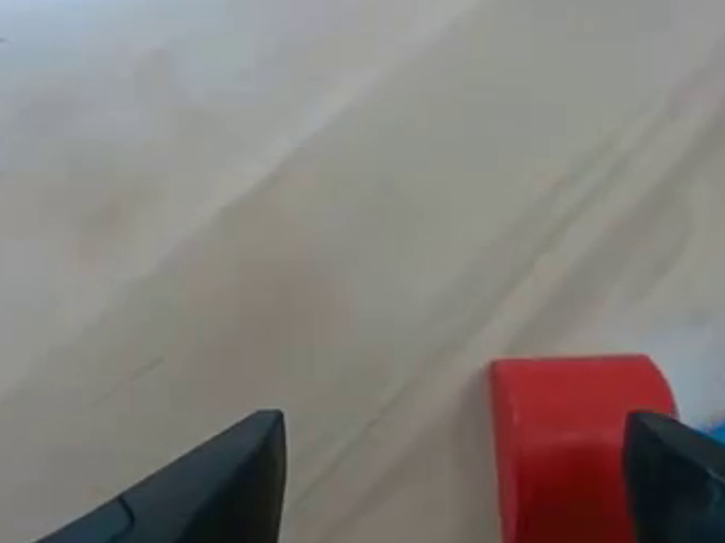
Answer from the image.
Input: how far ahead of the gripper tips is the red block at <576, 451> along its axis
[centimeters]
Output: 1.0cm.
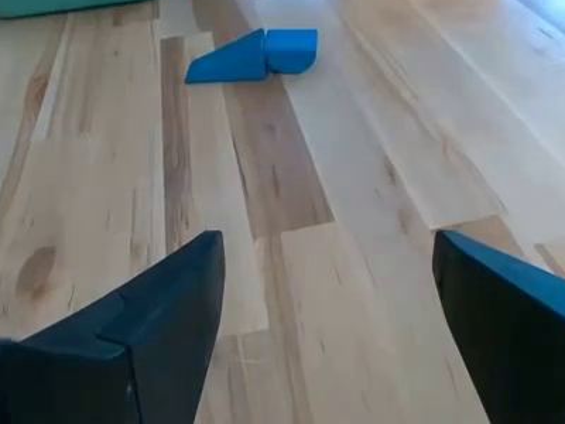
Input: how far ahead of the gripper tips is the blue wedge block at <252, 54> along its axis
[centimeters]
Output: 24.2cm.
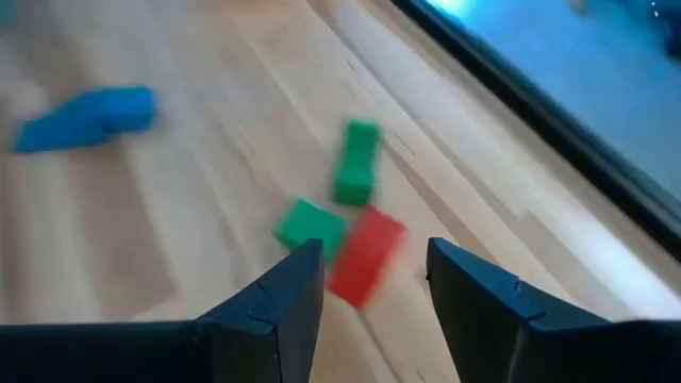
Input: how far ahead of the gripper tips is the red block along its axis
[centimeters]
Output: 9.5cm.
